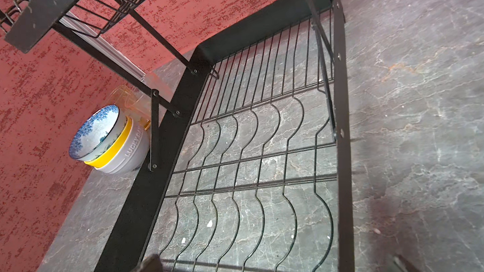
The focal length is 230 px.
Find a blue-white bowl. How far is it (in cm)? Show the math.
Location: (95, 137)
Opposite edges: (73, 158), (121, 111)
Size in pixels = sqrt((121 - 73)^2 + (158 - 111)^2) = 67 px
Actual size: about 11.8 cm
Distance from the camera = focal length * actual size / size in pixels = 230 * 11.8 / 67 = 40.5 cm
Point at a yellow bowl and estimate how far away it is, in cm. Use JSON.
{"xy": [102, 160], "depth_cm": 41.9}
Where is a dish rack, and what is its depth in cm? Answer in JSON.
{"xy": [246, 164], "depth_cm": 31.5}
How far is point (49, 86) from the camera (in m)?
0.623
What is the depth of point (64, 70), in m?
0.659
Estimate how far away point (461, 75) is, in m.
0.225
